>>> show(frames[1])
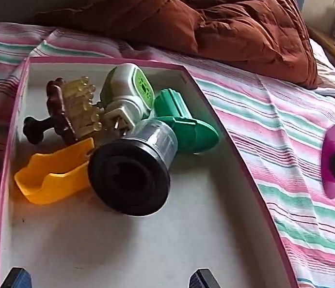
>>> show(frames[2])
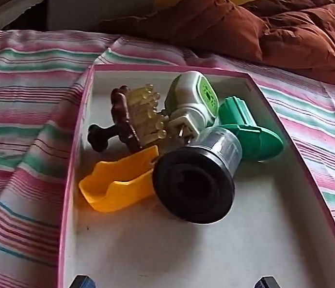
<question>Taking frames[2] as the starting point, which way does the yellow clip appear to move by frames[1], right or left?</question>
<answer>left</answer>
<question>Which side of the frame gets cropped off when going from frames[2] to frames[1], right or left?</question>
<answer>left</answer>
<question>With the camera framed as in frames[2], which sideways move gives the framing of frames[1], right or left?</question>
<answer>right</answer>
